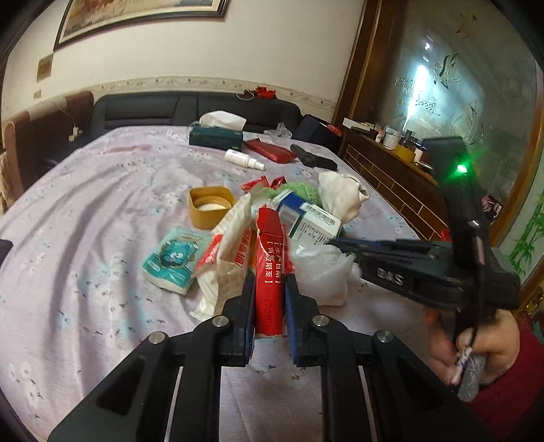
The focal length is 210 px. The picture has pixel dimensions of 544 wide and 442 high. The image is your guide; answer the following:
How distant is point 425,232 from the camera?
705mm

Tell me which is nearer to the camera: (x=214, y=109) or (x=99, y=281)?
(x=99, y=281)

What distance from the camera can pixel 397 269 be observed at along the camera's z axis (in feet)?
0.351

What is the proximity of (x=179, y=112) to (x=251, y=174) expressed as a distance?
1303 mm

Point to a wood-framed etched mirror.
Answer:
(442, 85)

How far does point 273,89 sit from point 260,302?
6.233 ft

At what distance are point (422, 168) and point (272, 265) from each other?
98.6 cm

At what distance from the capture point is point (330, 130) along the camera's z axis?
1.346 metres

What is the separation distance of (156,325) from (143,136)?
0.610 m

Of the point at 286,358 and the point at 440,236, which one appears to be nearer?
the point at 286,358

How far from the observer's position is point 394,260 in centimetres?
11.2

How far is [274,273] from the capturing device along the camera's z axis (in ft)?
0.331

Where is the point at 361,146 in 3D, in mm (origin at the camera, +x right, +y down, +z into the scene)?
(566, -501, 1153)

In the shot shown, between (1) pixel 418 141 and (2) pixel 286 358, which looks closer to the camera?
(2) pixel 286 358

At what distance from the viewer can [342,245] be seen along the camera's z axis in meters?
0.178

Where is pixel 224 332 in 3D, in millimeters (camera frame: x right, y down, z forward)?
(-17, 40, 69)

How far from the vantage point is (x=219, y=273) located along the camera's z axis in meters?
0.155

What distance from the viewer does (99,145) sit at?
43.6 cm
